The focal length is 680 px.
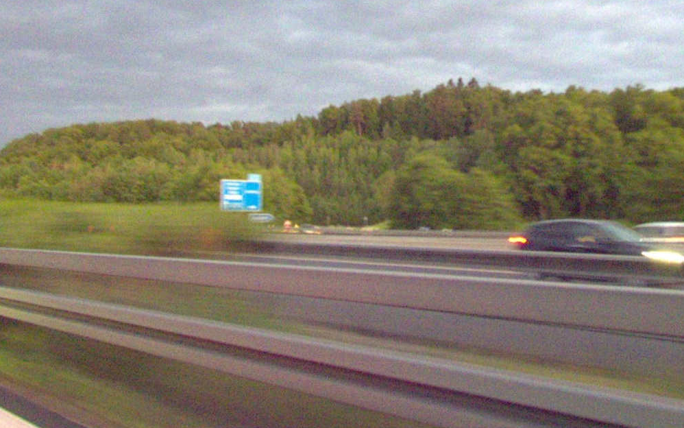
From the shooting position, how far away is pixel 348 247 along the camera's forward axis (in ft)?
27.0

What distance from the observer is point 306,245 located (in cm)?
845

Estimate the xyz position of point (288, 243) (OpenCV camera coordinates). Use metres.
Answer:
(-0.66, 0.37, 8.87)

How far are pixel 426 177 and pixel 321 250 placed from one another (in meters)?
67.3

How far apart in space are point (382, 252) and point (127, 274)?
2.62 meters

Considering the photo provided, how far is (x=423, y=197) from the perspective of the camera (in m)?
75.4

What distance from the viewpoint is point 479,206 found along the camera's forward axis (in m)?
69.0

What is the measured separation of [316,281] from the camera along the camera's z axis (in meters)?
8.41

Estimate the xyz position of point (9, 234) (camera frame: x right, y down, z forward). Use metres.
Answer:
(-4.35, 0.26, 9.64)

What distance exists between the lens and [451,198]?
72.3 meters

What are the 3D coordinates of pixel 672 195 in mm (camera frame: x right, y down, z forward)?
(27279, -1532, 53823)

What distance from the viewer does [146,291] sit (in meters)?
8.93

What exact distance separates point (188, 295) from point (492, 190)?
64001mm

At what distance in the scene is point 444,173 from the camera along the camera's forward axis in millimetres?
77207

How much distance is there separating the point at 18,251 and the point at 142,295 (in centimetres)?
163

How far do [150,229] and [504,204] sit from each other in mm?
62117

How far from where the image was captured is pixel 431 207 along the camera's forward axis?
74.0 metres
